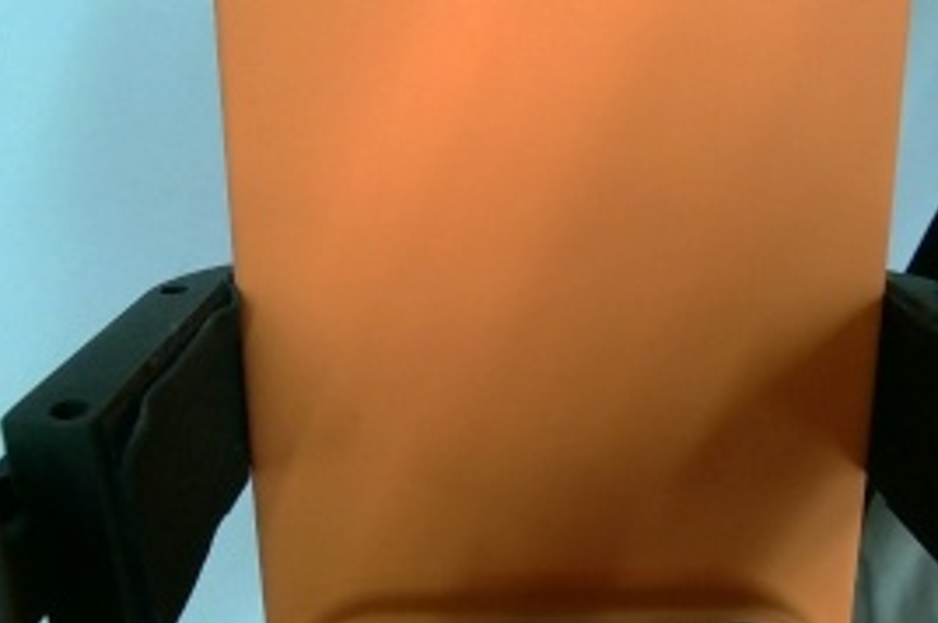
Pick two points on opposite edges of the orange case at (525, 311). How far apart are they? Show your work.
Real size ≈ 6.7 cm
Endpoints: (246, 311), (876, 311)
Size in the image = 876 − 246 = 630 px
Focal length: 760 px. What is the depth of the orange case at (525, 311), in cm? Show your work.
Distance = focal length × real size / size in the image = 760 × 6.7 / 630 = 8.1 cm
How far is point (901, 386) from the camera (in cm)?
8.0
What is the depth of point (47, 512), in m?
0.06
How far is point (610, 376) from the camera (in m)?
0.08
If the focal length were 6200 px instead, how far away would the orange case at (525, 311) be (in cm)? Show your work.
Distance = focal length × real size / size in the image = 6200 × 6.7 / 630 = 65.9 cm
